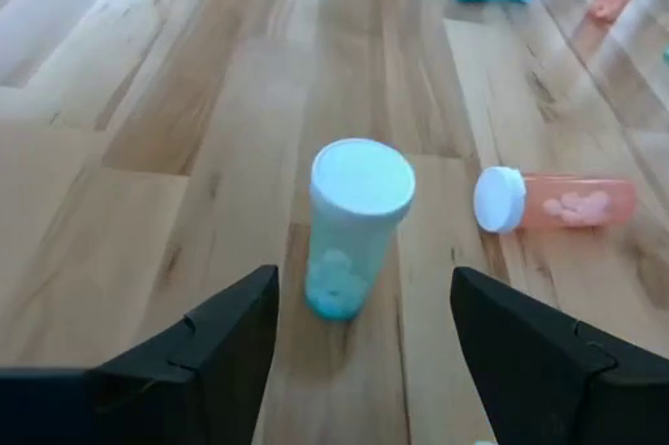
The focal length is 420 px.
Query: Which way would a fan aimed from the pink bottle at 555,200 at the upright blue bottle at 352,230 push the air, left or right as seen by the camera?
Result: left
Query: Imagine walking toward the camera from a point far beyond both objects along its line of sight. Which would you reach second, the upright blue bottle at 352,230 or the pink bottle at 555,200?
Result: the upright blue bottle
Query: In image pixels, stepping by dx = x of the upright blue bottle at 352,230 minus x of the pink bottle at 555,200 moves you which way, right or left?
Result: left
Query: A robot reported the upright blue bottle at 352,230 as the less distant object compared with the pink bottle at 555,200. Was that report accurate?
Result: yes
